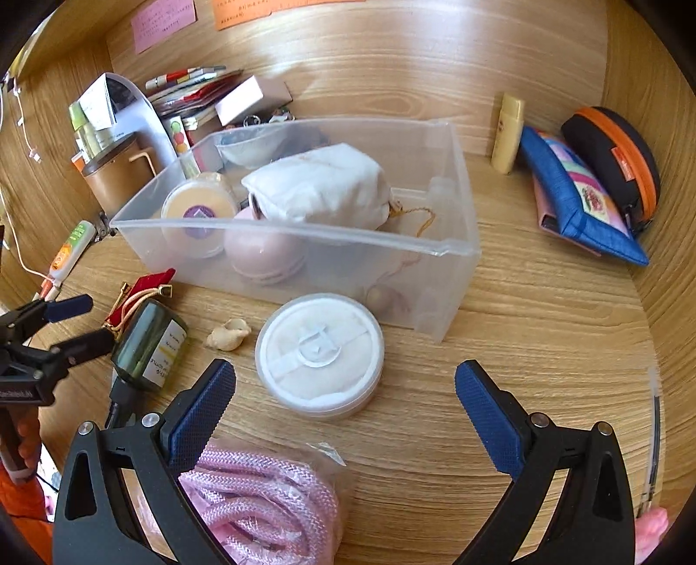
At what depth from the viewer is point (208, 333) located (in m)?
0.171

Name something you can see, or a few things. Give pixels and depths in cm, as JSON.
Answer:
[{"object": "round white puff case", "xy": [320, 352], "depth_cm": 12.0}, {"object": "dark green bottle", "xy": [150, 343], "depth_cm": 12.9}, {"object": "small shell", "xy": [229, 337], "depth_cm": 15.3}, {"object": "yellow tub", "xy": [196, 208], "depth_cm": 18.0}, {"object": "pink macaron-shaped case", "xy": [266, 252], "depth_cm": 13.2}, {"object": "worktop", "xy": [544, 348], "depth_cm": 13.9}]

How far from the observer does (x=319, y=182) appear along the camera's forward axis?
130mm

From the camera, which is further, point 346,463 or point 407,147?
point 407,147

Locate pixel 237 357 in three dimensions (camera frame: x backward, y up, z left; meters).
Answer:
(-0.159, -0.043, 0.067)

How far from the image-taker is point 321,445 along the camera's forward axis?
116 millimetres

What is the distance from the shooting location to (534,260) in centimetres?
18.4

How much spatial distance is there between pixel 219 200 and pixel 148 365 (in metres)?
0.129

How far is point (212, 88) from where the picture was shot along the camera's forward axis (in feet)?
0.751

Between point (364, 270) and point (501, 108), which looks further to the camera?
point (501, 108)

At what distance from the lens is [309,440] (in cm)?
12.5

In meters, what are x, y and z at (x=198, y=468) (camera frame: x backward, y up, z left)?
(-0.095, -0.087, 0.070)

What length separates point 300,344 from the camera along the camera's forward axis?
124 mm

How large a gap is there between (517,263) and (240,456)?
0.228 metres

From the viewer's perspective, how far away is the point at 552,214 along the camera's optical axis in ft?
0.615

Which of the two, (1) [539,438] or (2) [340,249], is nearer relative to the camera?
(1) [539,438]

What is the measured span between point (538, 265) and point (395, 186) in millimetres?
152

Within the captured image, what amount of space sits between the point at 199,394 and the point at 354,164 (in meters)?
0.136
